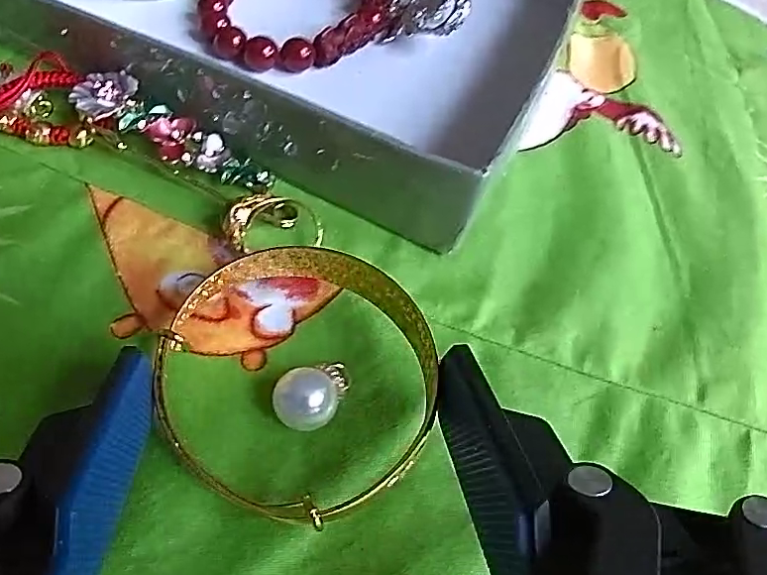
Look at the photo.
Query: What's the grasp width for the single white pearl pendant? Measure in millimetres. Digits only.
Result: 15
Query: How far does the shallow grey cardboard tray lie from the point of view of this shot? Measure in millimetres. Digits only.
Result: 160
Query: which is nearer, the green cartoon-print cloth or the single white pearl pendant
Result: single white pearl pendant
